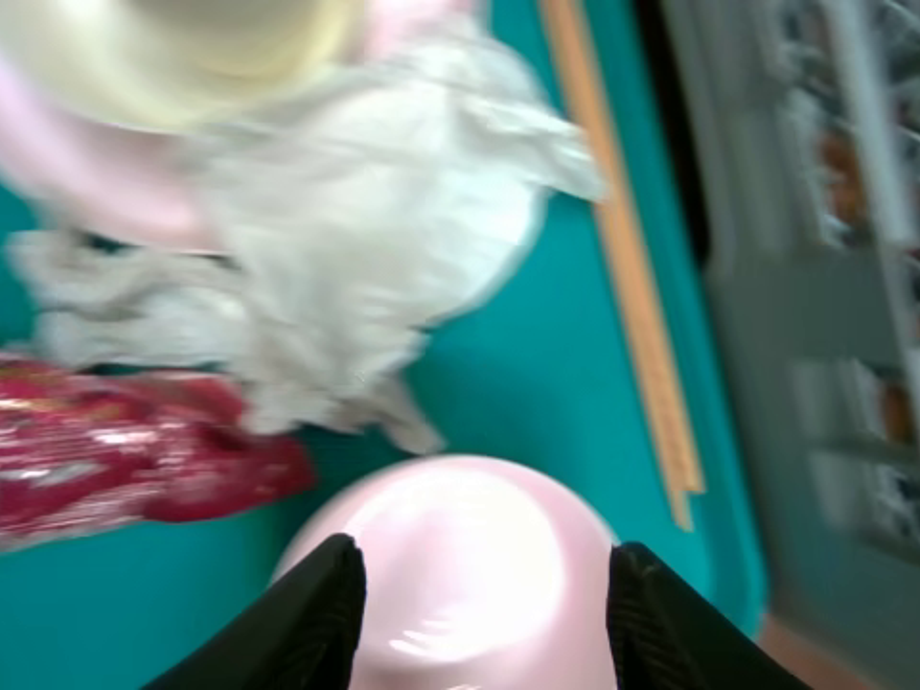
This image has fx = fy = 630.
> If the centre marker had to be moved to sit on the red snack wrapper @ (33, 453), should the marker go right or left?
left
> If the goal is to get the teal tray @ (85, 612) farther from the photo's vertical midline, should I tap its right or left side?
right
> Could the gripper sweep through the whole right half of the photo and hit the red snack wrapper @ (33, 453)?
no
